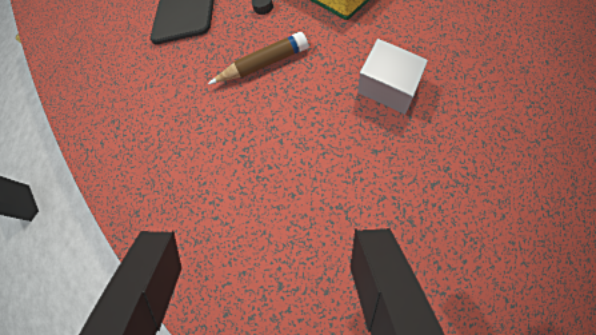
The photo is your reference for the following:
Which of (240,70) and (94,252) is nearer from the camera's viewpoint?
(240,70)

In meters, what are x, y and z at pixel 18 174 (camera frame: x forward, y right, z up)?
(1.281, -1.544, -0.035)

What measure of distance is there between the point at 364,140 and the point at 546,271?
0.191 m

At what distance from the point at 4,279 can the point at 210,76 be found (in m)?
1.856

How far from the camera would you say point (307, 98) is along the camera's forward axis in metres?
0.260

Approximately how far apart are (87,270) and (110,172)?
117.3cm

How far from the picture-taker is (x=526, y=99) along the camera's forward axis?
0.238m

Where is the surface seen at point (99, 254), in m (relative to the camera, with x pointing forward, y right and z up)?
(1.106, -0.817, -0.362)

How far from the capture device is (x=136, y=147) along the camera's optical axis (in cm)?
26.7

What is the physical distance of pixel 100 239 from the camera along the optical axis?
1123mm

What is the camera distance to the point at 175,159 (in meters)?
0.259

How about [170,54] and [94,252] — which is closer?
[170,54]

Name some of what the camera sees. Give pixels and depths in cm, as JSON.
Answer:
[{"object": "cap", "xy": [262, 4], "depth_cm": 28.0}, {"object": "block", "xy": [391, 75], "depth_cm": 22.2}, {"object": "marker", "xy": [263, 58], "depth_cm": 25.8}]

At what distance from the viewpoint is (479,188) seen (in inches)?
8.80

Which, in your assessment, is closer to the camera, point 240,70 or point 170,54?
point 240,70

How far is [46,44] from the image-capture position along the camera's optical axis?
1.107ft

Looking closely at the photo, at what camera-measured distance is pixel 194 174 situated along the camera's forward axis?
253 millimetres

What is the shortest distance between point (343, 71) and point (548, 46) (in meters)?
0.234
